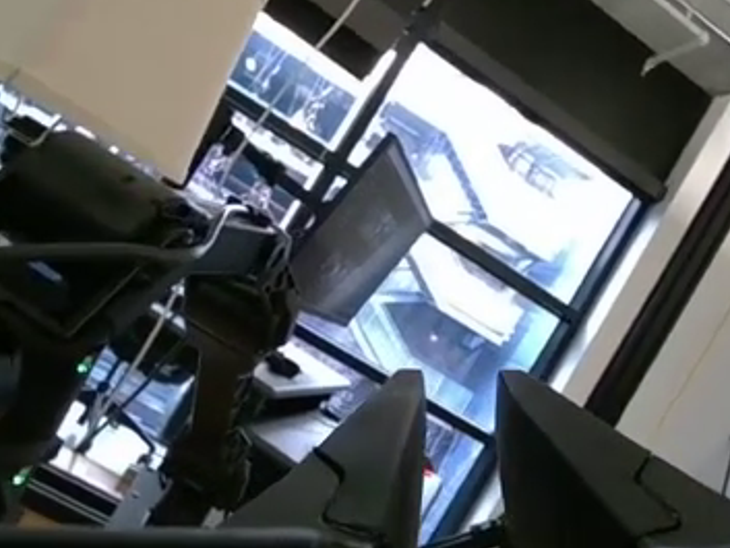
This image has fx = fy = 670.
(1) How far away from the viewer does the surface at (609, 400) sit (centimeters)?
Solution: Approximately 76 cm.
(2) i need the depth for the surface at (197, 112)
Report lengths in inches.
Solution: Approximately 24 in.
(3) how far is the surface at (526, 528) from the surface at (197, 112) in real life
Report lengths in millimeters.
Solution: Approximately 584 mm.
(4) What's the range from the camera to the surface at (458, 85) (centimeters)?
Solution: Approximately 360 cm.
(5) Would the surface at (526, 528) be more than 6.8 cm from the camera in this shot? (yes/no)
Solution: Yes.
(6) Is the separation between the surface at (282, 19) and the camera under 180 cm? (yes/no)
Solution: No.
